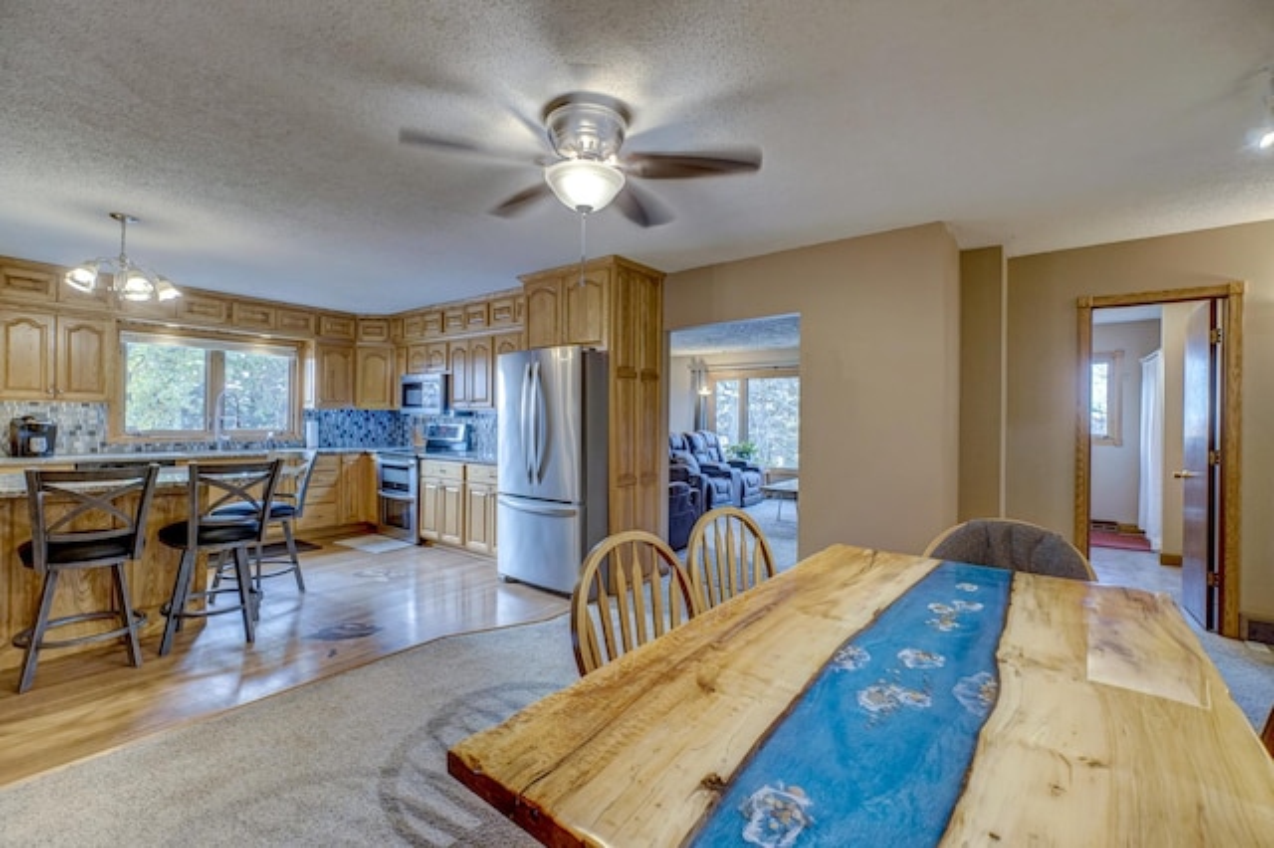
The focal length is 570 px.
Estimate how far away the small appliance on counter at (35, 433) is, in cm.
425.4
